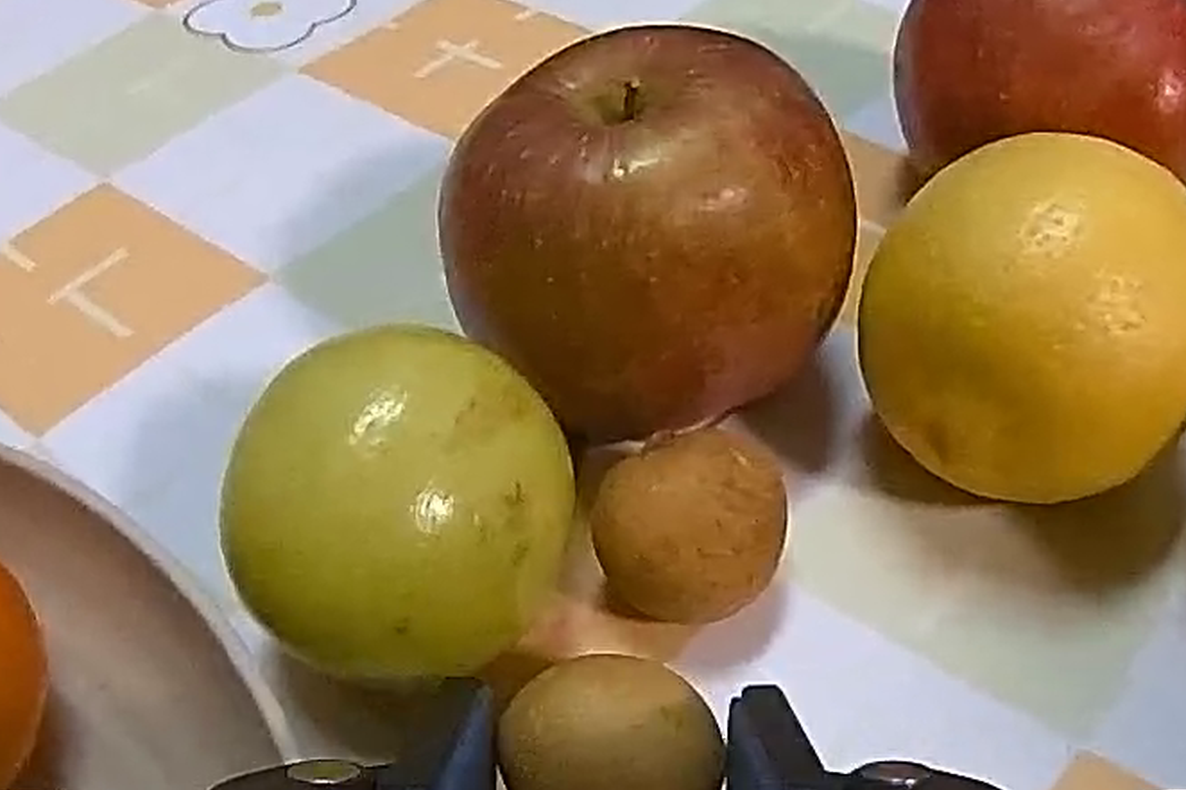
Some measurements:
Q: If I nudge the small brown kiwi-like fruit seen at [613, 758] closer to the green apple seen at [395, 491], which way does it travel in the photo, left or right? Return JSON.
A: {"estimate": "left"}
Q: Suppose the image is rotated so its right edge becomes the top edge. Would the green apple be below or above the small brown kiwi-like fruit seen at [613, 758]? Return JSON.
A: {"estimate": "below"}
